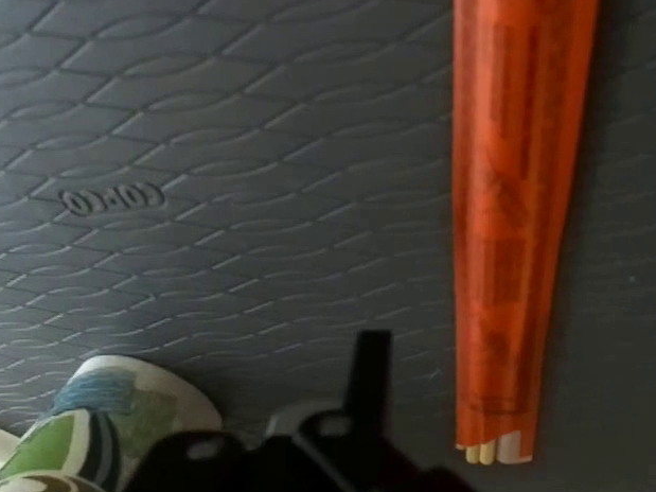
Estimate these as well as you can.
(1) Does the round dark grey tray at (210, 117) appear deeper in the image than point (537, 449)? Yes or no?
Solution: No.
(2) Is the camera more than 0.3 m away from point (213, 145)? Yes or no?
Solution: No.
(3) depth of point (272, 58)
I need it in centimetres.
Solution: Around 18.0 cm.
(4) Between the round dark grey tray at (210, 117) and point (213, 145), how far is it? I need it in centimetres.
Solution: roughly 0.9 cm
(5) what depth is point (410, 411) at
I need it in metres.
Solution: 0.265 m from the camera.
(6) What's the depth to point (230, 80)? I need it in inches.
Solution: Roughly 7.4 in from the viewpoint.
